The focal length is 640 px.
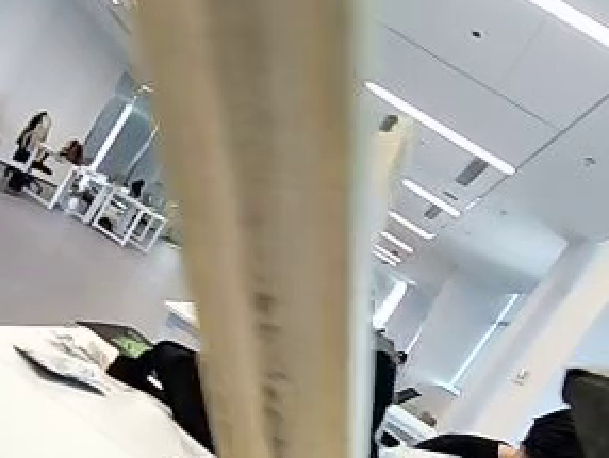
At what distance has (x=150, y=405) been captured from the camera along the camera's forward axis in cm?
104.0

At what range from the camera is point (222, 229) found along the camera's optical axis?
0.103m

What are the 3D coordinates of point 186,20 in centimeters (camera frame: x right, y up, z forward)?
(-1.5, 2.5, 8.5)

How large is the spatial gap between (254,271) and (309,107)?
0.093 feet

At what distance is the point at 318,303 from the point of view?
111 mm

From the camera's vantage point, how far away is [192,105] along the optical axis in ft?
0.301

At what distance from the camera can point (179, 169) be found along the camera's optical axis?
0.099 metres

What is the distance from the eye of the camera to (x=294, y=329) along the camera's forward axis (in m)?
0.115

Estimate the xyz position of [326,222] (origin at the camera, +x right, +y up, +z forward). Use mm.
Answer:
(3, 1, 102)

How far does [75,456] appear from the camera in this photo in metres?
0.702

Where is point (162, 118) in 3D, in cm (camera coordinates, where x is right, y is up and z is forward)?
(-2.0, 1.5, 9.5)

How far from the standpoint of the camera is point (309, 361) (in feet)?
0.395

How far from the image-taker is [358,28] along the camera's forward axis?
86mm
